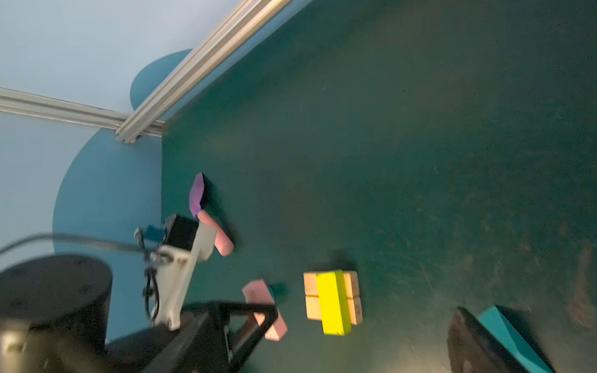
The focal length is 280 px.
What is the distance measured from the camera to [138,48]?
530 mm

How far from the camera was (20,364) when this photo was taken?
0.165 meters

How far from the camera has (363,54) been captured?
0.334 m

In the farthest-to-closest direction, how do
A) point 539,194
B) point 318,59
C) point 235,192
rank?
1. point 235,192
2. point 318,59
3. point 539,194

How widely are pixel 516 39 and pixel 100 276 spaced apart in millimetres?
357

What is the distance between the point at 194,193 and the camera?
1.943 feet

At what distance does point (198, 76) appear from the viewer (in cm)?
49.8

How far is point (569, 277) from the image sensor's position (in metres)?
0.194

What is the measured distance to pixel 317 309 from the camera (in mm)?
351

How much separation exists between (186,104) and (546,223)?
0.721 m

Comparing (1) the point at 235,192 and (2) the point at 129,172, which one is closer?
(1) the point at 235,192

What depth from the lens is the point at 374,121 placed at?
0.319 meters

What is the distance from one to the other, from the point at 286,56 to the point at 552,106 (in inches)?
14.00

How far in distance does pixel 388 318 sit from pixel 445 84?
0.773ft

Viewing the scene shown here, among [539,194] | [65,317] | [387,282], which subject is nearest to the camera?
[65,317]

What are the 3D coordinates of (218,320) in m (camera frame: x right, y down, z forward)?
(-0.067, 0.107, 0.257)

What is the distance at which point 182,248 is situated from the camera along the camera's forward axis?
0.278m

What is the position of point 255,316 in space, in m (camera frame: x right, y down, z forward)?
(-0.043, 0.125, 0.306)

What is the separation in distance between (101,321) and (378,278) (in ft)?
0.795

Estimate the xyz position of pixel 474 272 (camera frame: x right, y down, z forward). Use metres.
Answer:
(0.158, 0.071, 0.241)

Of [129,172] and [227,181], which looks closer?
[227,181]

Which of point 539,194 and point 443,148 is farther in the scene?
point 443,148

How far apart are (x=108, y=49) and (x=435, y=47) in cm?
55.9
